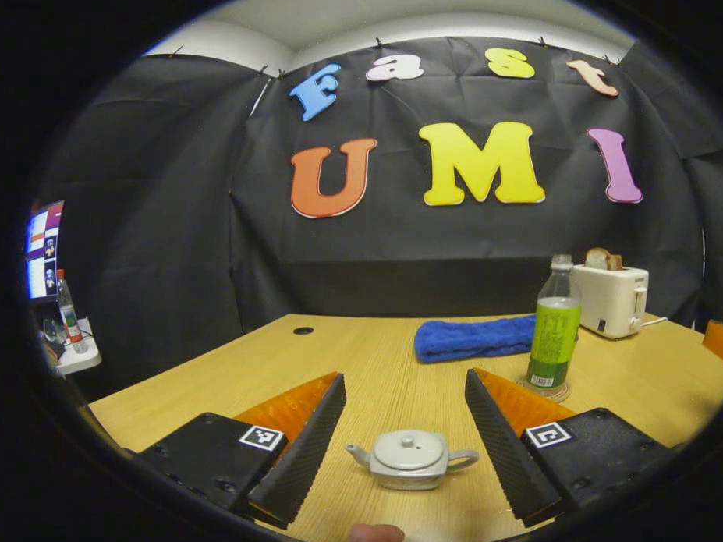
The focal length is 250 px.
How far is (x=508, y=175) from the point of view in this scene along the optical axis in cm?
53.4

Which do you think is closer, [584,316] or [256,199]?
[584,316]

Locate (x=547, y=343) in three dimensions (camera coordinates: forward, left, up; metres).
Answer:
(0.214, -0.207, -0.095)

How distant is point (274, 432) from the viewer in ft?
0.237

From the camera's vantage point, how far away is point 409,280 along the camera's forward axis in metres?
0.650

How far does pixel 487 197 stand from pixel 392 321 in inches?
17.92

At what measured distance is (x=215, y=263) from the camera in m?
0.790

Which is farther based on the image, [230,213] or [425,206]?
[230,213]

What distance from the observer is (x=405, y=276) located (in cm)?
65.2

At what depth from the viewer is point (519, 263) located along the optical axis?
0.539 metres

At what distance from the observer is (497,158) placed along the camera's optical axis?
0.541m

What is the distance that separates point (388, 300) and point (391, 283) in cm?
5.6

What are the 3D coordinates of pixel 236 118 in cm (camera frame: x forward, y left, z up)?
(77.1, 57.1, 72.5)

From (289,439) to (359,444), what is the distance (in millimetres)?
190

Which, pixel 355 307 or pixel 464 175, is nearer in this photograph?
pixel 464 175

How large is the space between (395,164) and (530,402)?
71.1cm

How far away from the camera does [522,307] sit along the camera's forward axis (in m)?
0.554
